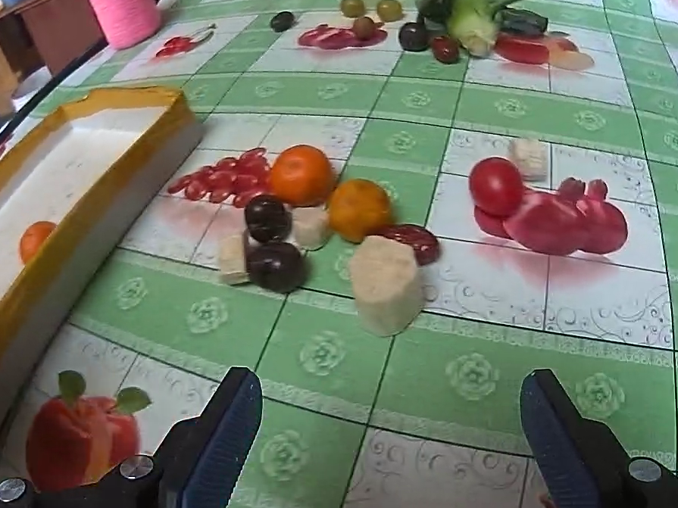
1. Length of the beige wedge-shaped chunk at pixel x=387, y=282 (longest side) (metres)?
0.043 m.
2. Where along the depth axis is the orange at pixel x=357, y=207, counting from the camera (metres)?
0.224 m.
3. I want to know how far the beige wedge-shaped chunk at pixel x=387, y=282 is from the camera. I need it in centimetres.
19.0 cm.
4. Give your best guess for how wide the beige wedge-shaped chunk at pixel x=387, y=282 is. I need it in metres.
0.028 m.
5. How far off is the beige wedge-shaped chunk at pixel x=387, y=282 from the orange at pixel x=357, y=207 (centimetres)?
5.0 cm.
